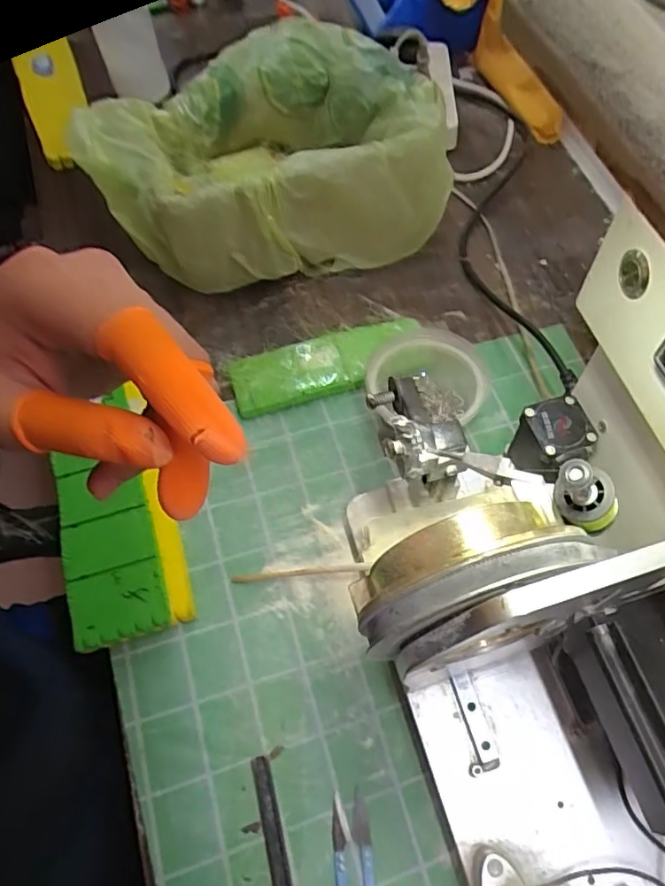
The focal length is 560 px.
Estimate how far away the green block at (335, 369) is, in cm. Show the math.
Opposite edges: (227, 380), (419, 325)
Actual size: about 18.9 cm
Size in the image = sqrt((419 - 227)^2 + (380 - 325)^2) = 200 px
Depth = focal length * actual size / size in the image = 560 * 18.9 / 200 = 52.9 cm
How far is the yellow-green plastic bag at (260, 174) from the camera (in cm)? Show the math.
Opposite edges: (71, 157), (448, 157)
Actual size: about 38.8 cm
Size in the image = 448 - 71 = 377 px
Depth = focal length * actual size / size in the image = 560 * 38.8 / 377 = 57.6 cm
